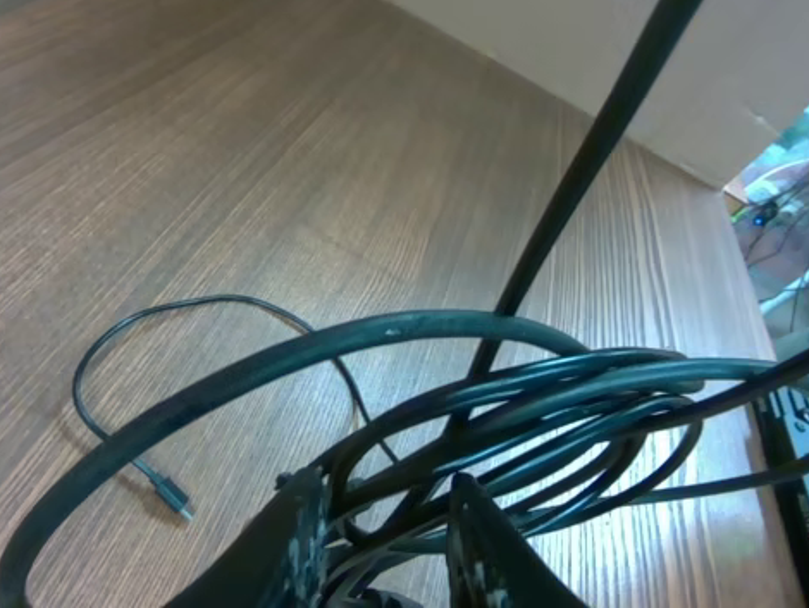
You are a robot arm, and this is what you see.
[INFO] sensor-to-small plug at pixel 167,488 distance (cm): 28
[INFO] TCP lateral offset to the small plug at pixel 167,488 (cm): 11 to the left
